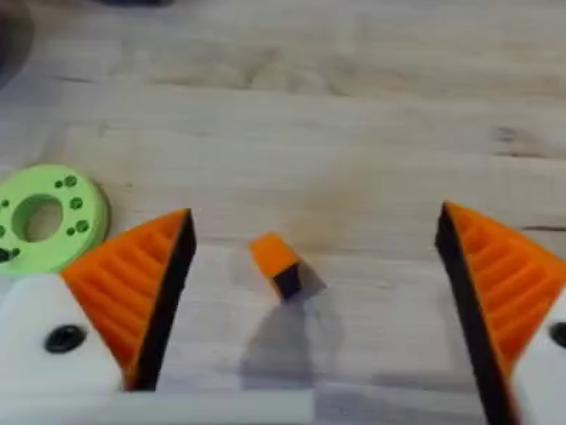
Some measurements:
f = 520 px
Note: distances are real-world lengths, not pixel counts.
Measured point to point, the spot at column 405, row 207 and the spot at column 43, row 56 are 13.3 inches apart.
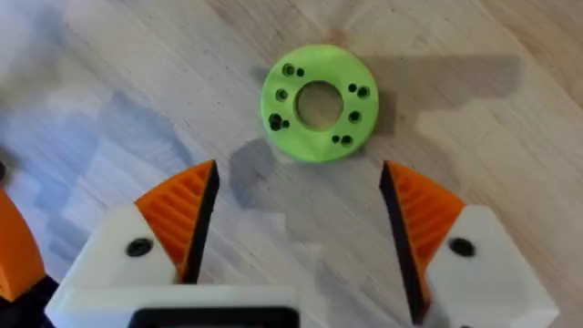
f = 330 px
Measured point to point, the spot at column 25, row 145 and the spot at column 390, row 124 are 12.9 inches apart.
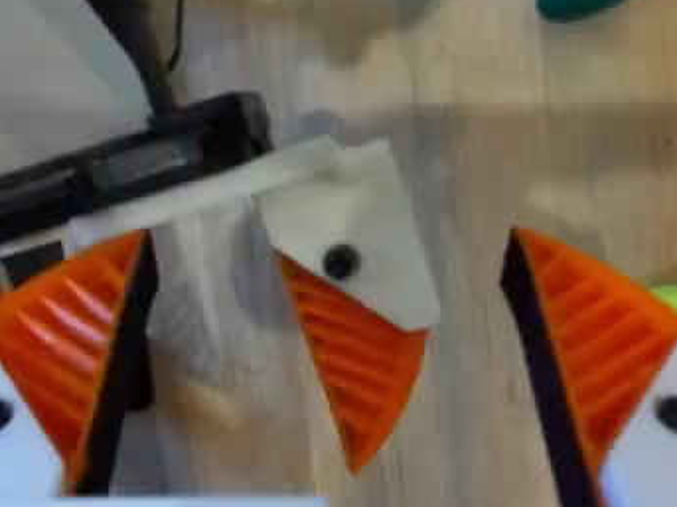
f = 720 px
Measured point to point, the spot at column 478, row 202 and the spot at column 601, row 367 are 9.1 inches apart.
